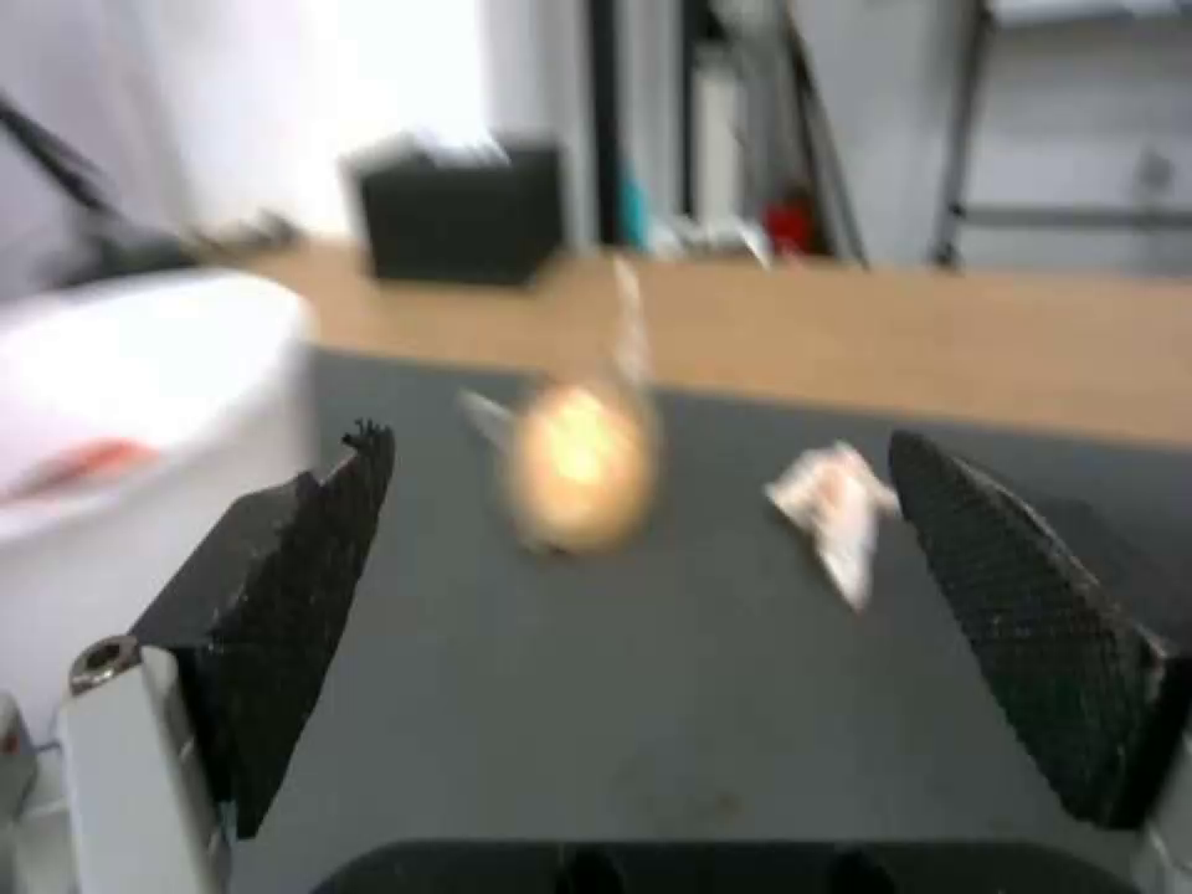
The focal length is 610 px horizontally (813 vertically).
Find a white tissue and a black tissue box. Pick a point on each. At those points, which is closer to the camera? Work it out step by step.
White tissue: pixel (830, 492), depth ≈ 30.1 cm
Black tissue box: pixel (445, 219), depth ≈ 61.2 cm
Compare the depths: 30.1 < 61.2
Closer to the camera: white tissue
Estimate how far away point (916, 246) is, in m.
2.615
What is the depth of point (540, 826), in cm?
22.1
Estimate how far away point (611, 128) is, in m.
0.783
